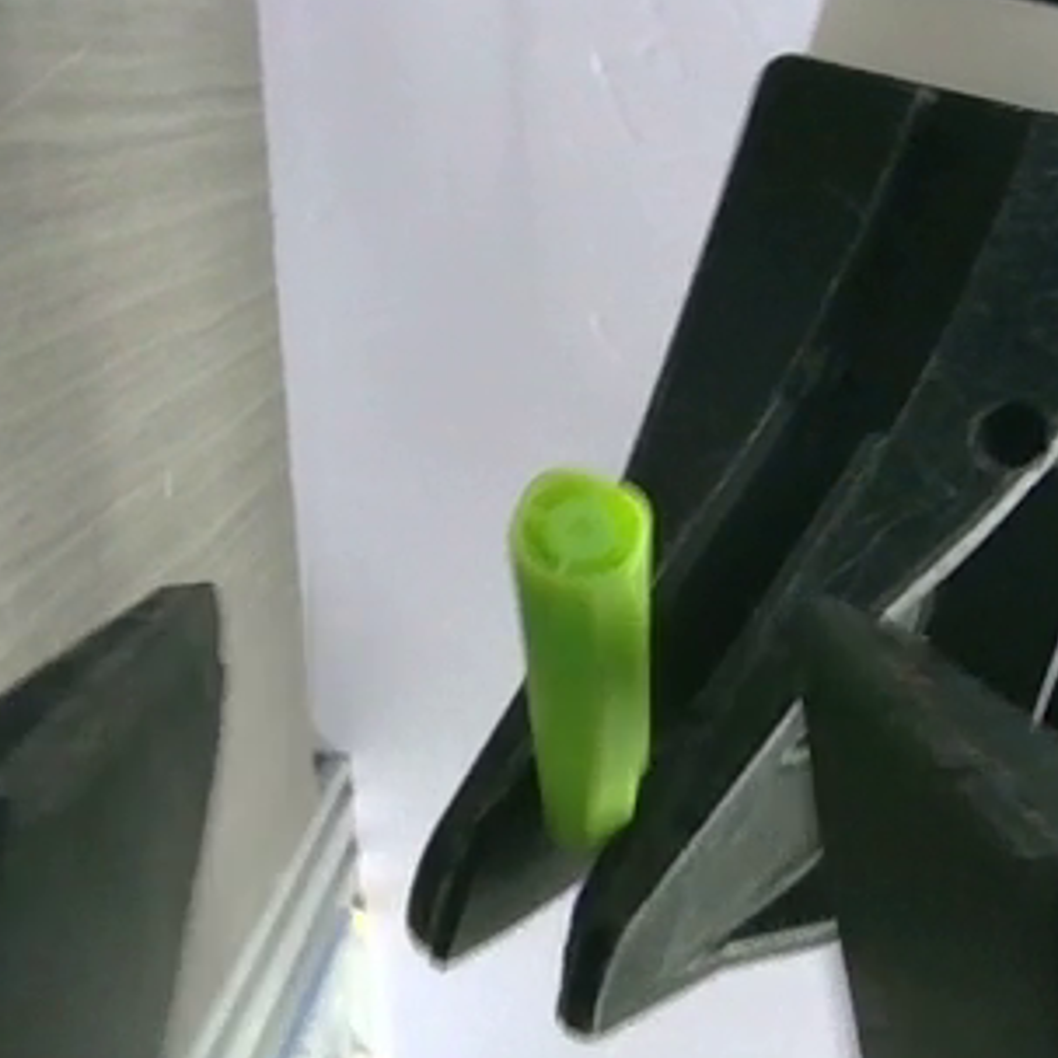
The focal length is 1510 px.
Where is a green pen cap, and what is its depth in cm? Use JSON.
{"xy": [588, 518], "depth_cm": 13.1}
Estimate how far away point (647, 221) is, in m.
0.61
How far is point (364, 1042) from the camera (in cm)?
70.3
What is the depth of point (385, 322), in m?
0.62
